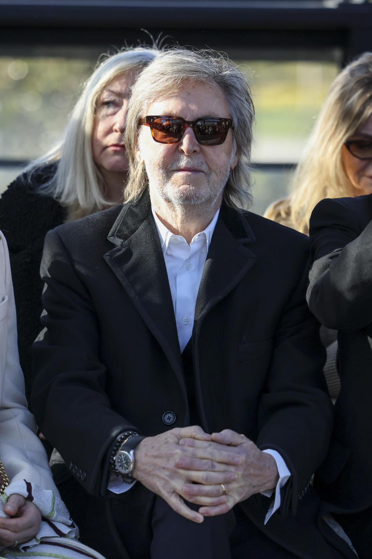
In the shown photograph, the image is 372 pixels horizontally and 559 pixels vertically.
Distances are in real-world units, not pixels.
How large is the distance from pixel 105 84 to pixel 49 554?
3.24 metres

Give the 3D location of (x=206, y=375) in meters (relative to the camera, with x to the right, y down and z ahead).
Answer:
(0.07, 0.33, 4.71)

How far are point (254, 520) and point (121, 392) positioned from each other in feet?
2.08

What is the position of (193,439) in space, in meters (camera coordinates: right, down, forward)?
(0.02, 0.48, 4.15)

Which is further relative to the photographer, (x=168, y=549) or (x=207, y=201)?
(x=207, y=201)

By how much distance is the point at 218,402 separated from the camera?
4727mm

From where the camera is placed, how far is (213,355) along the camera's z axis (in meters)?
4.76

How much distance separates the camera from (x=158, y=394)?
4.66 m

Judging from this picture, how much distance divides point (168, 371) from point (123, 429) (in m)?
0.56

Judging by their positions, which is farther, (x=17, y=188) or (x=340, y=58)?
(x=340, y=58)

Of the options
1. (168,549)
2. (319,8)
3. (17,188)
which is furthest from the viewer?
(319,8)

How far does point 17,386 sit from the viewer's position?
15.5 ft

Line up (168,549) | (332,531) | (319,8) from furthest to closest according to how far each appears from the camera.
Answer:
(319,8), (332,531), (168,549)

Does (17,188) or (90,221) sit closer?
(90,221)

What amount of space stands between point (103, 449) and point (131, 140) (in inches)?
69.4

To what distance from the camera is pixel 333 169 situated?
22.4 ft

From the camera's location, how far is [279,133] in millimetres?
9125

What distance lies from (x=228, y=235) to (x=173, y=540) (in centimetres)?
154

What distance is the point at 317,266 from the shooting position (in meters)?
4.56

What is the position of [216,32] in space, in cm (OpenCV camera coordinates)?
(19, -154, 859)

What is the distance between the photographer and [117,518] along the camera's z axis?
4.42 metres

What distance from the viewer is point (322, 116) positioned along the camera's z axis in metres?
6.90

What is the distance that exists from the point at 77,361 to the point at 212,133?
3.52ft
